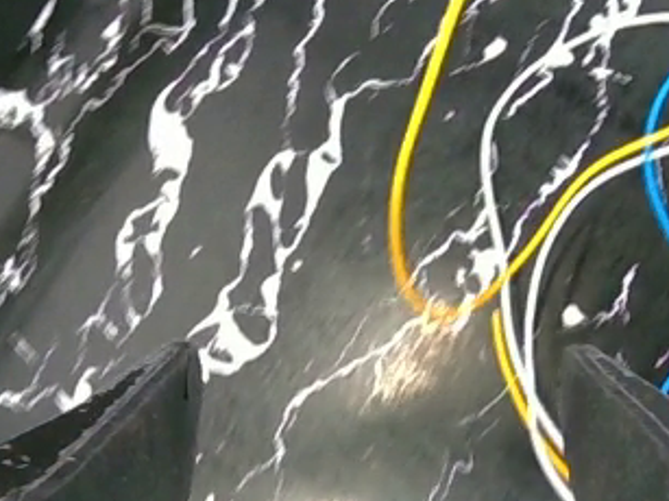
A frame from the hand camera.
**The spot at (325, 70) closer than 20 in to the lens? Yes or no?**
yes

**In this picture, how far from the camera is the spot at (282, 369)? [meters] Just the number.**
0.282

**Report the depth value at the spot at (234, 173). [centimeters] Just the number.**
30.3

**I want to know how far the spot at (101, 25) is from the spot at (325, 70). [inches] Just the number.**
3.9

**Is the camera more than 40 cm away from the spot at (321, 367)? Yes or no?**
no

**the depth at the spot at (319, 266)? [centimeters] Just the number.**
28.3

